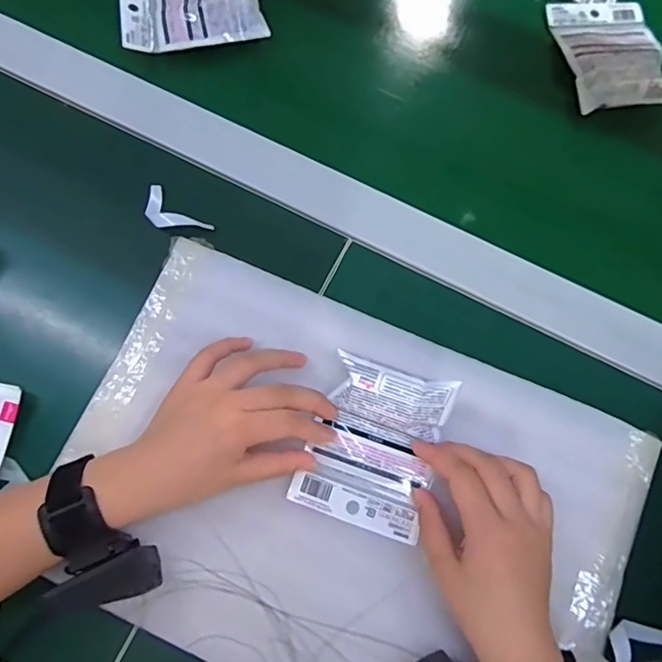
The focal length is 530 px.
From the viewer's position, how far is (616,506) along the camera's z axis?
39.1cm

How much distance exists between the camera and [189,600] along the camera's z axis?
0.379 metres

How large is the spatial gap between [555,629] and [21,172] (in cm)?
64.5

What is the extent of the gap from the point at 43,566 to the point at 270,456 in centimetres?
16.7

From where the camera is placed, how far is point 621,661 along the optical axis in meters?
0.354

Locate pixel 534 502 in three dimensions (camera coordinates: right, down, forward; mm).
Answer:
(138, 117, 360)

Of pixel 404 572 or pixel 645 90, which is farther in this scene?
pixel 645 90

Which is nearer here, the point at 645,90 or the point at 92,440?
the point at 92,440

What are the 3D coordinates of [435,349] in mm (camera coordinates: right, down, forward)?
(84, 15, 428)

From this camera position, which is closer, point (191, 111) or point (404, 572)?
point (404, 572)

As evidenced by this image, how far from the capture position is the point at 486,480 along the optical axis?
0.361 m

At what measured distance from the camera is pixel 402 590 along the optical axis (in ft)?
1.268

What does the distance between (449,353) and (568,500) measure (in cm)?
14.0

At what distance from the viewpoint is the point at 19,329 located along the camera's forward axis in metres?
0.435

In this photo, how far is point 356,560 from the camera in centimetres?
39.8

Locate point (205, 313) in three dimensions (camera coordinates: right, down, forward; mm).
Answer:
(-102, -14, 430)

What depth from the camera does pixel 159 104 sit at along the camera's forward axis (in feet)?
1.567

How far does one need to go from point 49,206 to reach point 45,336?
0.225m

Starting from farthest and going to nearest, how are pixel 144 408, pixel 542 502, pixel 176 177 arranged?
pixel 176 177, pixel 144 408, pixel 542 502

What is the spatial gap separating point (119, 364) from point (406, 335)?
0.749ft

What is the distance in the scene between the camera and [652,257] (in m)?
0.524

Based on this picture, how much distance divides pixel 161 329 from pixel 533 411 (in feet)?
0.991

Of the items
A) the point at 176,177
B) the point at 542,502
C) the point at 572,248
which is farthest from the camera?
the point at 572,248
